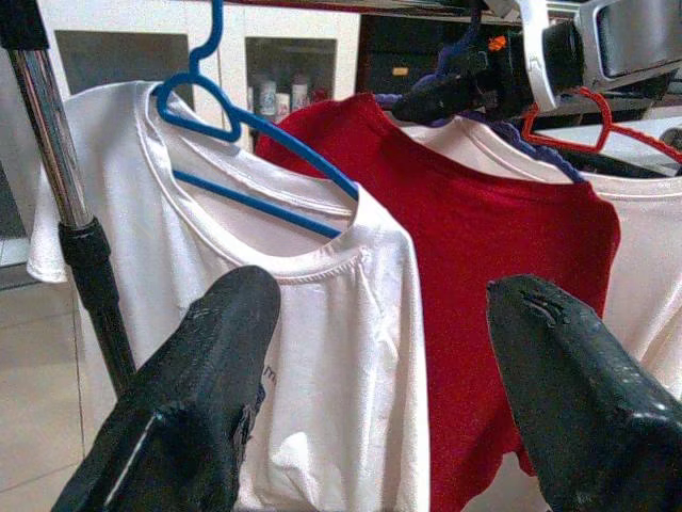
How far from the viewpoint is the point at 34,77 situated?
256mm

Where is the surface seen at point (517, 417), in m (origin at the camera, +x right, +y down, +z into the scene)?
(0.035, 0.033, 0.086)

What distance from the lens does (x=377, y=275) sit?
11.57 inches

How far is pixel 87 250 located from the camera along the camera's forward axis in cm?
31.4

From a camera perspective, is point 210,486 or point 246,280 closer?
point 210,486

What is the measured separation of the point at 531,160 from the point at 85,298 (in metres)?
0.396

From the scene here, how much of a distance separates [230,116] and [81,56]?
76.1 cm

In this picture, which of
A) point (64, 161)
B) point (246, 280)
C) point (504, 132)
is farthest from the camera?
point (504, 132)

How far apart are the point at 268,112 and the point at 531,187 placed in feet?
2.872

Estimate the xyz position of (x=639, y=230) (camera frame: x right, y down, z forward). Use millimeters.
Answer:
(311, -24, 453)

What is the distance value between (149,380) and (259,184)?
0.265 m

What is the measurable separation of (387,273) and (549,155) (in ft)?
0.671

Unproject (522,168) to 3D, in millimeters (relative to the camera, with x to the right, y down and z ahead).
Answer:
(166, -80, 404)

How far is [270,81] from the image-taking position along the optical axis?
1091 millimetres

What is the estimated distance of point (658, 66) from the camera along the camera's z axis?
0.278 m

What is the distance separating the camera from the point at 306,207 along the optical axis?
0.308 metres

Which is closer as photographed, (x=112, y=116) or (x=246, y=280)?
(x=246, y=280)

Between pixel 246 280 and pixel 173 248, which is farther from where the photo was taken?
pixel 173 248

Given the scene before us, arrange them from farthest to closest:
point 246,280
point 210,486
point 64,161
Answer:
1. point 64,161
2. point 246,280
3. point 210,486

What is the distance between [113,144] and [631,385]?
369 mm

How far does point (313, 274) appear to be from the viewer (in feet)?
1.047

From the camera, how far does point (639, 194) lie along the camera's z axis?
436 millimetres

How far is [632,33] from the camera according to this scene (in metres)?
0.274
